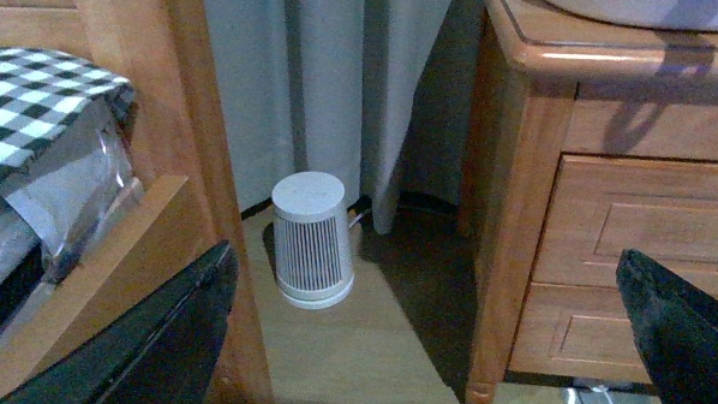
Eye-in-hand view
<question>In the direction the gripper is pointing, how far off is the checked cloth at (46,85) in cm?</question>
<answer>20.0</answer>
<question>How much do the fingers need to go left or right to get in line with the drawer at (689,214) in cm? Count right as positive.</question>
<answer>25.4</answer>
<question>How should I move, left or right, to get my gripper in line with the checked cloth?</question>
<answer>left</answer>
